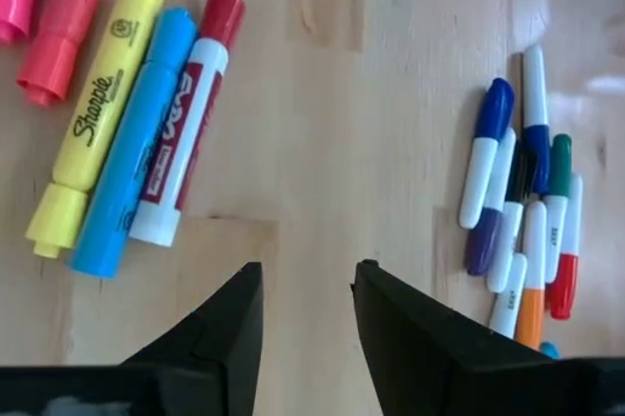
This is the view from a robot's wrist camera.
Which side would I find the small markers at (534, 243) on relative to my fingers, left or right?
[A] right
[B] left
A
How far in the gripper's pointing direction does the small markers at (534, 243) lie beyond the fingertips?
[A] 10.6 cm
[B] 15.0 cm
A
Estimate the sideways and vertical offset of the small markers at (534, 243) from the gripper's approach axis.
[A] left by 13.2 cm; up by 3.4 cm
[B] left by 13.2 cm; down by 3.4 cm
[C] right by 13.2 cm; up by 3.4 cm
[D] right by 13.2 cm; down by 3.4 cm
D
